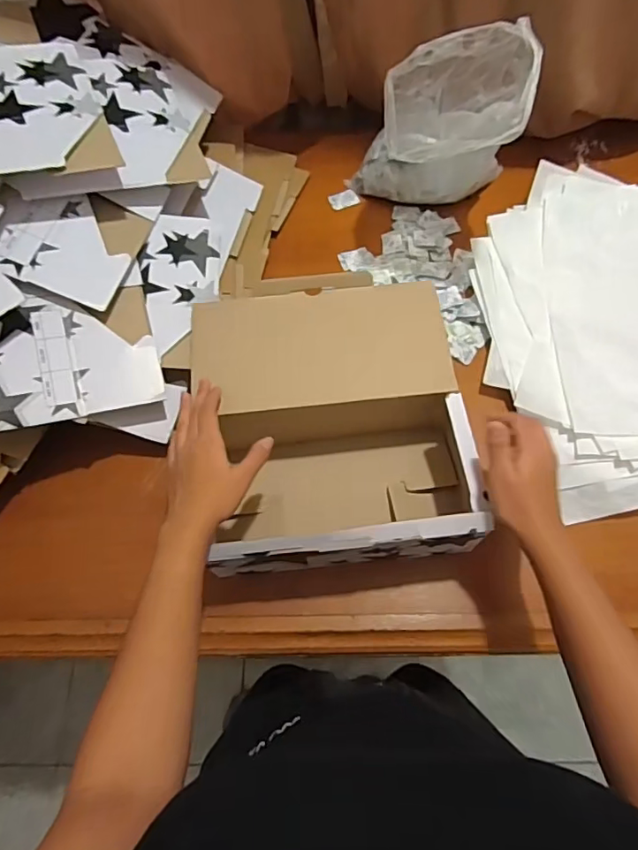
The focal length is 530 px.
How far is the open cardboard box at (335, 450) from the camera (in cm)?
59.1
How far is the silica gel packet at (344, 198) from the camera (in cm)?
79.0
